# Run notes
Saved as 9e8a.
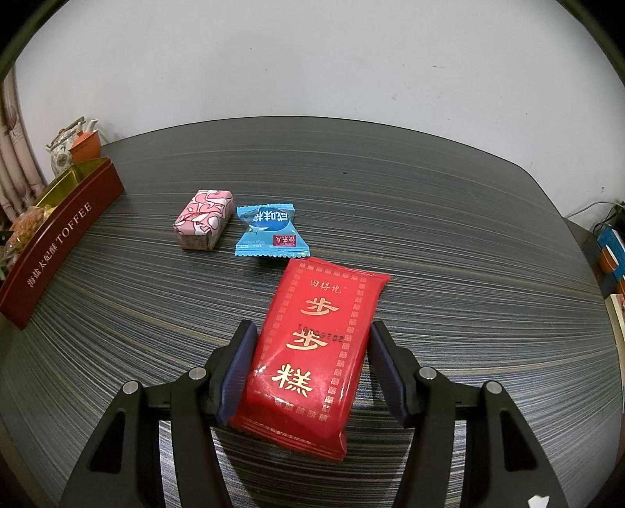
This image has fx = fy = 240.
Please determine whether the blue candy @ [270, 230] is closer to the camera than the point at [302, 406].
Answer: No.
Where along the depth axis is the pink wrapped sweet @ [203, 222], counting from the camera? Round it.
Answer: Maybe 15 cm.
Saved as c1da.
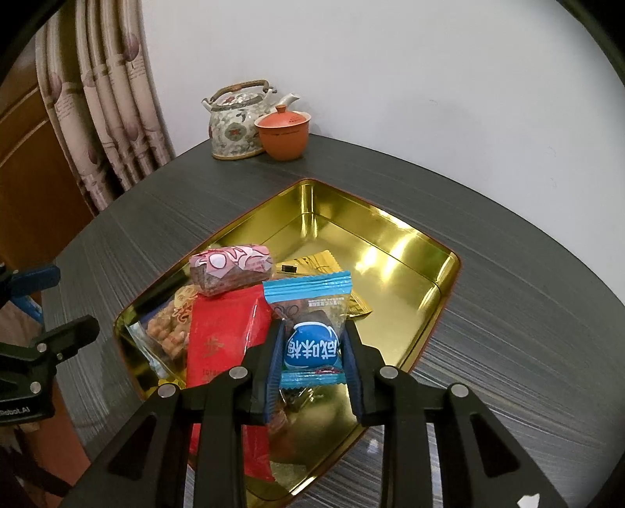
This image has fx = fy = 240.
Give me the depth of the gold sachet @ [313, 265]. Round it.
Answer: I'd say 22 cm.
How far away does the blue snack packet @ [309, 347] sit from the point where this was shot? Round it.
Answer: Roughly 10 cm.
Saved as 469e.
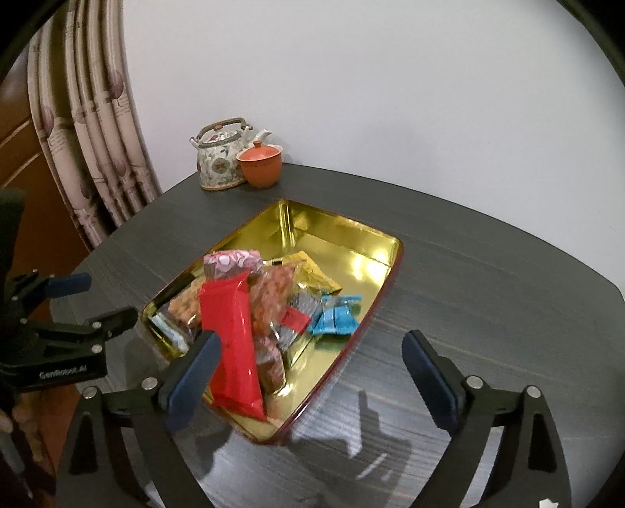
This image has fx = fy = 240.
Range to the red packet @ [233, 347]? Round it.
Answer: Estimated at 15 cm.
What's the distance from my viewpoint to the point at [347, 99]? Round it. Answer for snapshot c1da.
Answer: Maybe 35 cm.
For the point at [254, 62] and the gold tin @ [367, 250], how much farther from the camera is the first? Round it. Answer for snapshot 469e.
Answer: Roughly 9 cm.
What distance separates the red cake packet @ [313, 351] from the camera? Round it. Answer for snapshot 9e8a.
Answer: Close to 10 cm.
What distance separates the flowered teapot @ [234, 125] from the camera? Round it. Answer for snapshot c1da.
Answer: I'd estimate 33 cm.
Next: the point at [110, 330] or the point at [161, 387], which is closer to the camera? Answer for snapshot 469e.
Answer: The point at [161, 387], it seems.
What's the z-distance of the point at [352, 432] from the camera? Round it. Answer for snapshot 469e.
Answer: Approximately 16 cm.
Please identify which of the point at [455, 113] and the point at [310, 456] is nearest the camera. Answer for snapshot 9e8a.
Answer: That would be the point at [310, 456].
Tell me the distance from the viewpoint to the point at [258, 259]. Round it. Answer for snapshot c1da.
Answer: That's 15 cm.
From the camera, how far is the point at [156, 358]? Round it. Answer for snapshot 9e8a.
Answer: It's about 11 cm away.
